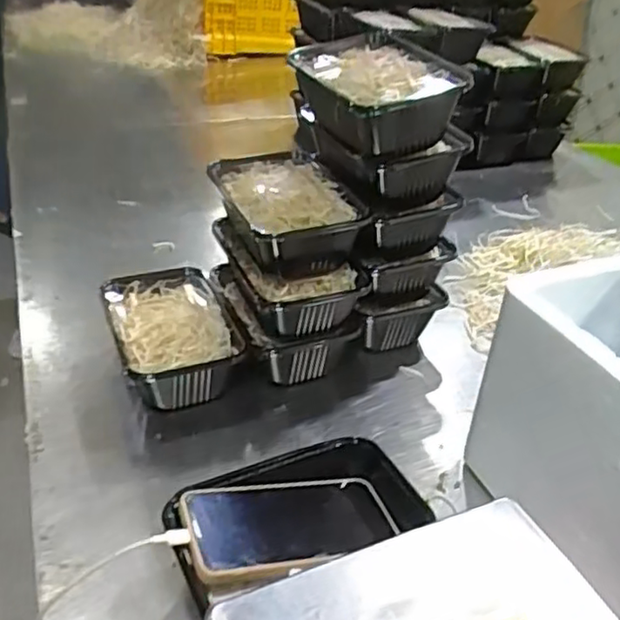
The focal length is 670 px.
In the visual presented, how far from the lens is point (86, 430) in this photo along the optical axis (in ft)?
2.129

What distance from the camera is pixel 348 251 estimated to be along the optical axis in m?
0.672

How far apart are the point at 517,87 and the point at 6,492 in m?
1.476

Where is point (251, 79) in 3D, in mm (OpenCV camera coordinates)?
(-167, -653, 1879)

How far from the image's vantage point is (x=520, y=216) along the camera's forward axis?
1.085m

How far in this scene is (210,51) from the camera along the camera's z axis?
179.7 cm

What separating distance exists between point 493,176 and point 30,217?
80.3 cm

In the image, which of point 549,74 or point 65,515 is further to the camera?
point 549,74

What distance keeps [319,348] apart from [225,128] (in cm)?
86.7

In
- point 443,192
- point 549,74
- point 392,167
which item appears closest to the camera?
point 392,167

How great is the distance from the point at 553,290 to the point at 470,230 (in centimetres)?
53.5

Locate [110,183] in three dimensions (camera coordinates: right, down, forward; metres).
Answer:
(-0.329, -0.209, 1.092)

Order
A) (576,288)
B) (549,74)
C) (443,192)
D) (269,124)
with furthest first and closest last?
(269,124) > (549,74) > (443,192) > (576,288)

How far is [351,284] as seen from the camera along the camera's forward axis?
676 millimetres

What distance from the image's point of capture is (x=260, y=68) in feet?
6.067

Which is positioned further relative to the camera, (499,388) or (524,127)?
(524,127)

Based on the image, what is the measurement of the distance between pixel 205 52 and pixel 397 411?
1.380 metres

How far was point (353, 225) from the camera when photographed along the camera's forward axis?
2.002 feet

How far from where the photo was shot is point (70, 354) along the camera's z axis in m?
0.754

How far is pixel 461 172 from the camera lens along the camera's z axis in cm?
120.0

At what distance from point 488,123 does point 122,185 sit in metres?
0.653

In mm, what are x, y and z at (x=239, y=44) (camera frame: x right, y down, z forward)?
(-194, -726, 1813)

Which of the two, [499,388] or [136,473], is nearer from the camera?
[499,388]
